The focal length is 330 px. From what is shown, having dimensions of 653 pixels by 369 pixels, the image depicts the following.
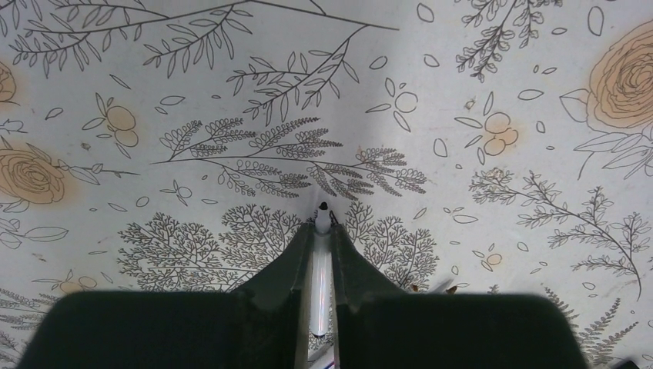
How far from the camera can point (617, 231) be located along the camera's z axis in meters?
0.153

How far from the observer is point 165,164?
5.22 inches

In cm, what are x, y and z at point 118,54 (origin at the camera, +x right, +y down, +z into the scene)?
(-7.1, -4.5, 11.1)

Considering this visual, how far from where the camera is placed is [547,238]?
0.155 metres

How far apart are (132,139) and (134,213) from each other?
36 millimetres

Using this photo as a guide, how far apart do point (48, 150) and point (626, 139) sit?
8.96 inches

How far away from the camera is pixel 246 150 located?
5.11 inches

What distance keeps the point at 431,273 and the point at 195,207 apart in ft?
0.384

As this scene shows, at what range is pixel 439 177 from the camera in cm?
13.7

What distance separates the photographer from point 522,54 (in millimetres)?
112

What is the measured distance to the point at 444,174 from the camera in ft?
0.447

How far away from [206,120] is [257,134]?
0.019 m

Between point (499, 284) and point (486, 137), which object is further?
point (499, 284)

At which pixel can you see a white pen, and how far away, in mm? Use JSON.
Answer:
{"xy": [322, 265], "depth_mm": 152}

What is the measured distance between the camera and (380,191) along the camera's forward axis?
5.52 inches

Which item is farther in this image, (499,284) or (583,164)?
(499,284)

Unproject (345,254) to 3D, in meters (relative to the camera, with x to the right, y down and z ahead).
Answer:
(0.005, 0.021, 0.103)

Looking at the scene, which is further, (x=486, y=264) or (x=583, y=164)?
(x=486, y=264)
